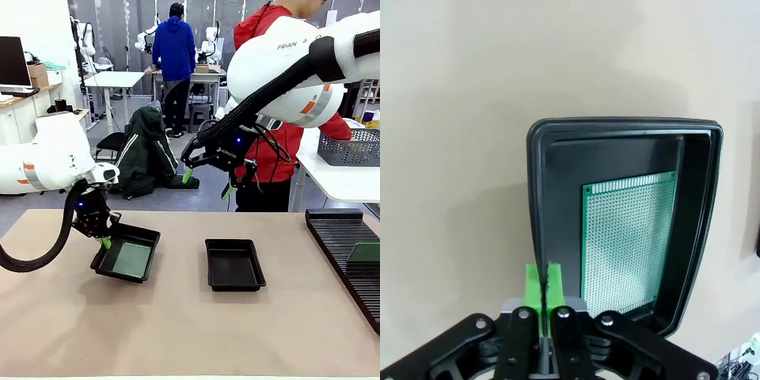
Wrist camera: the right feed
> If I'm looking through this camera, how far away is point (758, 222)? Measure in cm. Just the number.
30.0
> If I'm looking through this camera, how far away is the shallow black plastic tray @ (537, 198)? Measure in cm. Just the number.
11.7
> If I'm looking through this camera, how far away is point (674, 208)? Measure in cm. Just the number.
19.3
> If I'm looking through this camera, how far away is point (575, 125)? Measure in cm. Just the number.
11.5
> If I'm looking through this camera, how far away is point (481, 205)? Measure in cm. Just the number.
19.4
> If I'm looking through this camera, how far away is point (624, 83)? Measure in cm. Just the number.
20.2
